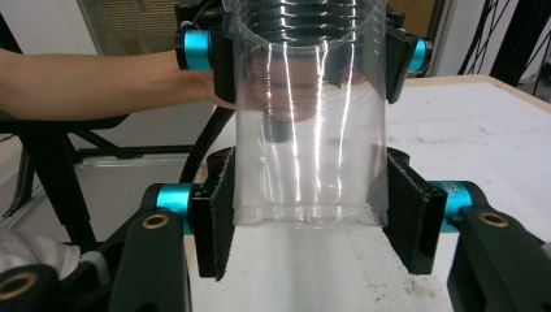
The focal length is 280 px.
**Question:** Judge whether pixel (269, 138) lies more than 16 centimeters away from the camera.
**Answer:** No

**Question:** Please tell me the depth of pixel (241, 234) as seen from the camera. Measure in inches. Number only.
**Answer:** 10.3

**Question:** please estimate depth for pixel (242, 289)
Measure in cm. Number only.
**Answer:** 21.7

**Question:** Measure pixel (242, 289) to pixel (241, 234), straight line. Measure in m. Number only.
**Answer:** 0.054

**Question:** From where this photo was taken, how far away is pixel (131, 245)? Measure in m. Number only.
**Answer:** 0.063

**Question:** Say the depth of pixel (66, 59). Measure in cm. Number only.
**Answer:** 34.1

